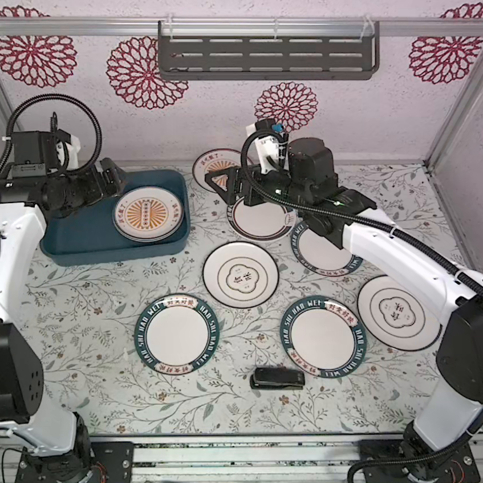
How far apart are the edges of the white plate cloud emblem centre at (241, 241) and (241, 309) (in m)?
0.173
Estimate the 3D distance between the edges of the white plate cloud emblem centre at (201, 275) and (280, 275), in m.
0.186
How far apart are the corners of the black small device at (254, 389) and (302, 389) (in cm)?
9.4
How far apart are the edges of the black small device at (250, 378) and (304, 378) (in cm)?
10.7
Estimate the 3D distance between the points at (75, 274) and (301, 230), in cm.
56.8
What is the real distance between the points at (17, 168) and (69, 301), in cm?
43.1
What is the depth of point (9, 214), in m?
0.551
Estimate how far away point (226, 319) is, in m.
0.938
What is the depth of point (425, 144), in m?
1.255
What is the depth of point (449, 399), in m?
0.566
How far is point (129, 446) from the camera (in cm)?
77.2
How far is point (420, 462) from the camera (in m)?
0.657
